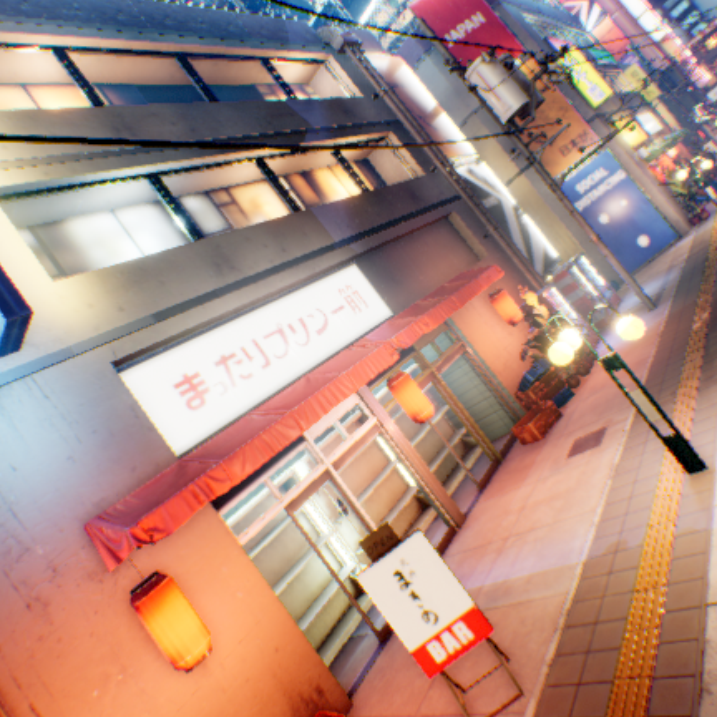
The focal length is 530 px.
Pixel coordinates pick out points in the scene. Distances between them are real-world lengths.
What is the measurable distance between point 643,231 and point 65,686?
21.8 meters

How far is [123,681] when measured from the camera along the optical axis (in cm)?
557

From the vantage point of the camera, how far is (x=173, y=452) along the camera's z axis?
7.00 metres

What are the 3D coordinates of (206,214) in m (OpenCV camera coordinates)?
(-3.17, -3.01, 10.84)

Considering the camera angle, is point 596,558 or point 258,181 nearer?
point 596,558

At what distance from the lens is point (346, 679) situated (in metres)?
7.60

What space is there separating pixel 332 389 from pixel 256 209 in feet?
19.1

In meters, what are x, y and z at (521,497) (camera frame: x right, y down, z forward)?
(2.71, 2.29, 9.06)

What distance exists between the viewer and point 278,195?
12.5 meters

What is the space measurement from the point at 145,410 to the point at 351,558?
5.14 metres

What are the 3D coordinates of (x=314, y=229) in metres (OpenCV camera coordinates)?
(-0.94, -2.73, 11.04)

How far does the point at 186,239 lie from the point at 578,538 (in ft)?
27.4

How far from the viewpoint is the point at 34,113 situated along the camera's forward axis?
8.14m

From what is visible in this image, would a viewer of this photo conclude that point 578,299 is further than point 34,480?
Yes

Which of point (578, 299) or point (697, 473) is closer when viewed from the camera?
point (697, 473)

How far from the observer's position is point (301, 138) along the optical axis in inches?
488

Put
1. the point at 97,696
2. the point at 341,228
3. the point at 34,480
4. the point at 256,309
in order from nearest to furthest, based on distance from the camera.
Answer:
the point at 97,696 → the point at 34,480 → the point at 256,309 → the point at 341,228

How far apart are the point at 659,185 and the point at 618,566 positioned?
19730 mm

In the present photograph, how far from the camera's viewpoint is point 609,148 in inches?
811

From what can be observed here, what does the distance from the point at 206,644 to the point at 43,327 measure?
4.31 meters

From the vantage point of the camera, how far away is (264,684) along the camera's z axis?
639cm

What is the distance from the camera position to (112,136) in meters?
8.89

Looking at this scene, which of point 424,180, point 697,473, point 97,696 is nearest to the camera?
point 97,696
